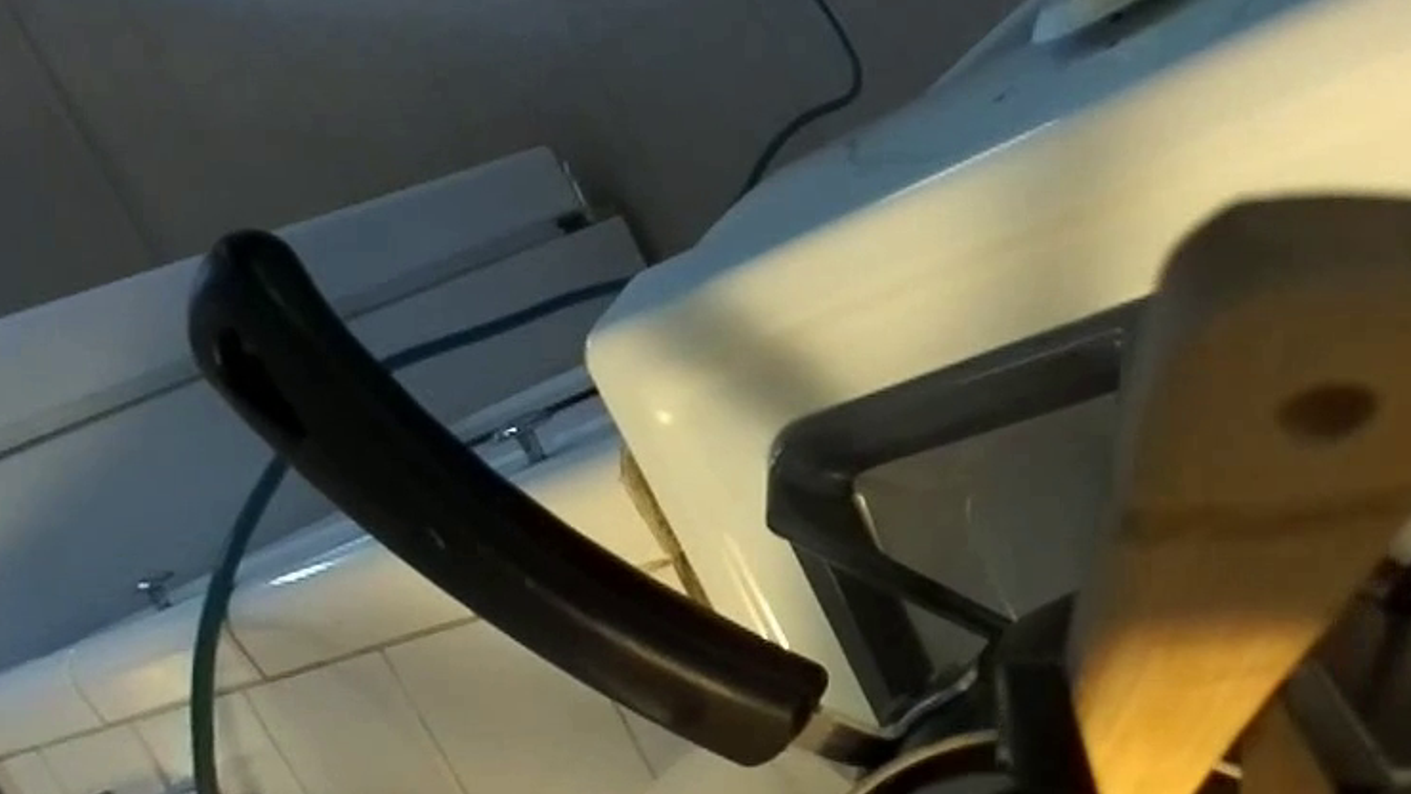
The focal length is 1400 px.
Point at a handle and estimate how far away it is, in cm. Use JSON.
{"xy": [673, 661], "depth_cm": 29.1}
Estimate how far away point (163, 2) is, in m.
1.890
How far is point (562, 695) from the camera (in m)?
0.515
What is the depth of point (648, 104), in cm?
154.8
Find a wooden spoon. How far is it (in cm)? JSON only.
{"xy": [1327, 346], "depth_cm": 10.3}
